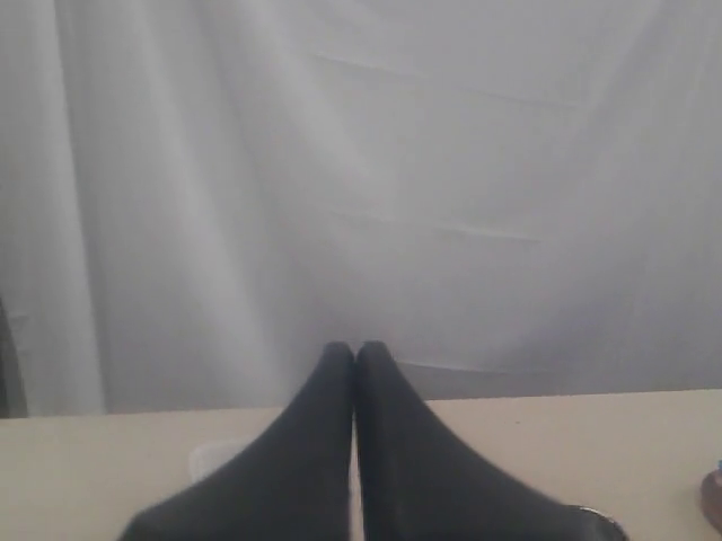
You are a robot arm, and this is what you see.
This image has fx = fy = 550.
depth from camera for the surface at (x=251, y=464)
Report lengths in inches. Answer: 2.7 in
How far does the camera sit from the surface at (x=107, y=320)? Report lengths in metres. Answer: 0.848 m
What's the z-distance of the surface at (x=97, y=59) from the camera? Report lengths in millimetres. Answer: 759 mm
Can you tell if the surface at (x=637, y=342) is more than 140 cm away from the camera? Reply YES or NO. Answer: NO
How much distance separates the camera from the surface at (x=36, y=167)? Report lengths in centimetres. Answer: 76.7 cm
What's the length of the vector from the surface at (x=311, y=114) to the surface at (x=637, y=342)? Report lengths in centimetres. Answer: 73.5 cm
